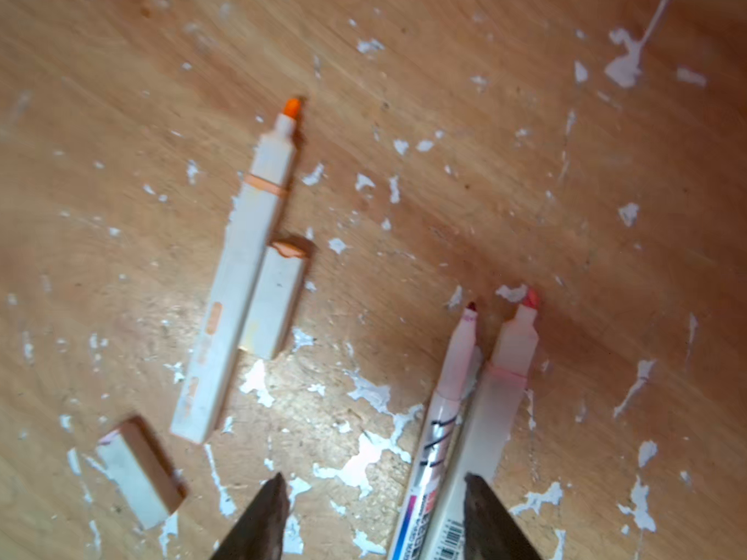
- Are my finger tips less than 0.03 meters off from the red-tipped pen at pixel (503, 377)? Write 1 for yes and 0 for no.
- 0
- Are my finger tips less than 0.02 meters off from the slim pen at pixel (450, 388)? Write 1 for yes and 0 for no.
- 0
